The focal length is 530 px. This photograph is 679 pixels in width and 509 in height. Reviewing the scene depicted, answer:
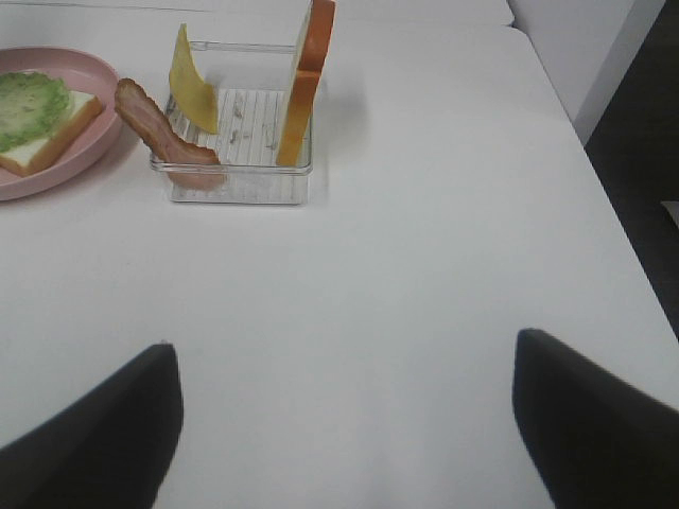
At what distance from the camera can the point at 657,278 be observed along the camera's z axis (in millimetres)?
1304

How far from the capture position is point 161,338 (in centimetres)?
37.9

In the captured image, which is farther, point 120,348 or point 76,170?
point 76,170

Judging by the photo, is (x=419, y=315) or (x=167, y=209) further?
(x=167, y=209)

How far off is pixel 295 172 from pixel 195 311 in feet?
0.441

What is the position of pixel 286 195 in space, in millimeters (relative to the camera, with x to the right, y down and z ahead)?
(-46, -35, 461)

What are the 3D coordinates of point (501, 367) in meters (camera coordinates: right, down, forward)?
(0.115, 0.094, 0.379)

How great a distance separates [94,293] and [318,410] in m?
0.191

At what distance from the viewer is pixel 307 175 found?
0.437 meters

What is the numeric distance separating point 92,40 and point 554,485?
665 millimetres

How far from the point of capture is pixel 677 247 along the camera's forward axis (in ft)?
4.529

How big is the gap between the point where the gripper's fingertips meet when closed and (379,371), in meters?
0.260

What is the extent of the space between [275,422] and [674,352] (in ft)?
0.966

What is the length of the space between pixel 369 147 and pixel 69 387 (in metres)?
0.329

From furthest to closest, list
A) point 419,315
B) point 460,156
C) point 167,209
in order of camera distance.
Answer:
1. point 460,156
2. point 167,209
3. point 419,315

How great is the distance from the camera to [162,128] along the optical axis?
43.2cm

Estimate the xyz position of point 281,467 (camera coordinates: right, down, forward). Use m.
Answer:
(-0.036, 0.142, 0.327)

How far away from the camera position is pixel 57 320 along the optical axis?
0.384 m

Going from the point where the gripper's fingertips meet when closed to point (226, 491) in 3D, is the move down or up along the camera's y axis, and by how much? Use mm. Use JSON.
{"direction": "down", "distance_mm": 121}

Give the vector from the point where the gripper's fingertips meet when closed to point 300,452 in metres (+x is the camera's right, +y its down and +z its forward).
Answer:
(-0.025, 0.104, 0.213)

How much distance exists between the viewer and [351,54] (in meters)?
0.629

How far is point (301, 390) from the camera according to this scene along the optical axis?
1.179ft

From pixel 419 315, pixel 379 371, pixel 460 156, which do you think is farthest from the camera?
pixel 460 156

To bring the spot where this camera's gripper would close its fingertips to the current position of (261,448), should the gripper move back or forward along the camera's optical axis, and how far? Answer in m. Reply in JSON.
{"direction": "forward", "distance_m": 0.214}

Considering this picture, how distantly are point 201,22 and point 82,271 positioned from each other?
0.375 m

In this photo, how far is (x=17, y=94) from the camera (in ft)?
1.636

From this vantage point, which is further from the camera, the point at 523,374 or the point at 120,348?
the point at 120,348
